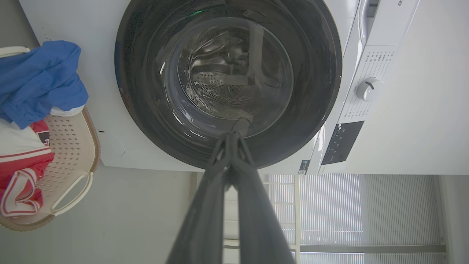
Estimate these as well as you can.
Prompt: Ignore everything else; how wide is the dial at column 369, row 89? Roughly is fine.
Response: 5 centimeters

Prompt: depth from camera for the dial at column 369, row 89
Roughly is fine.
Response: 43 centimeters

